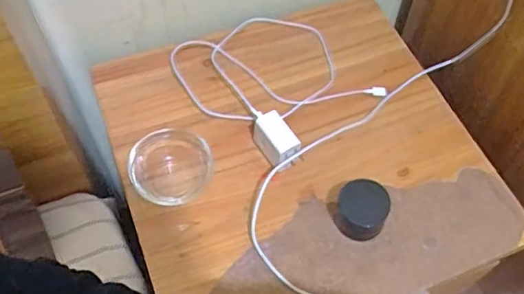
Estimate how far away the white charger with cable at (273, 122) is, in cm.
67.6
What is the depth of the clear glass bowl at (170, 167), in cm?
61.2
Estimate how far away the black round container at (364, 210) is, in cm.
58.4
